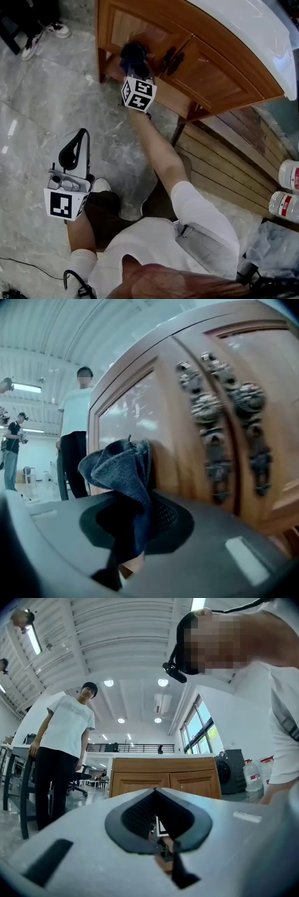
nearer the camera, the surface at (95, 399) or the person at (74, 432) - the surface at (95, 399)
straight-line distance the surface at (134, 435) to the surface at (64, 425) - 87.8 centimetres
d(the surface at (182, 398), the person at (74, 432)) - 80.8 centimetres
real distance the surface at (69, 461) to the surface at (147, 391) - 79.4 centimetres
